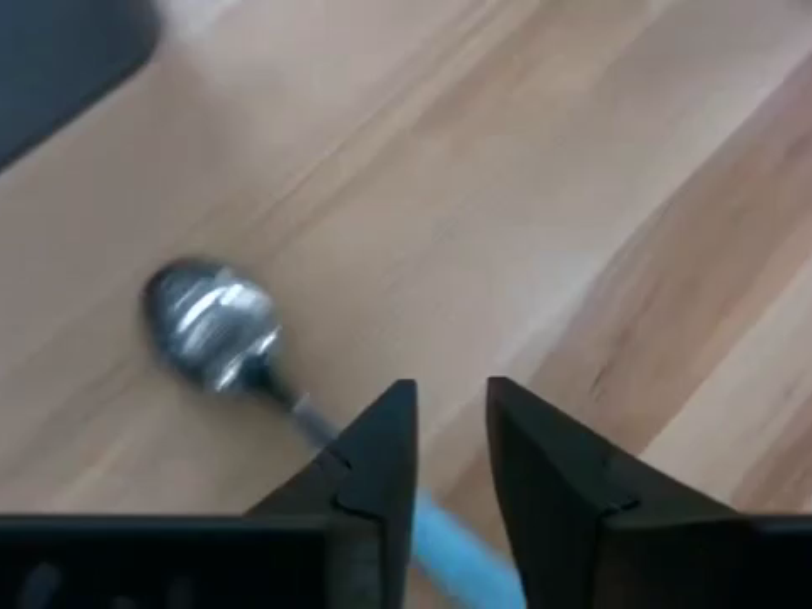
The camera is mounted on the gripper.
Distance, please: fingertips to the light blue handle at x=459, y=552.
=> ~5 cm
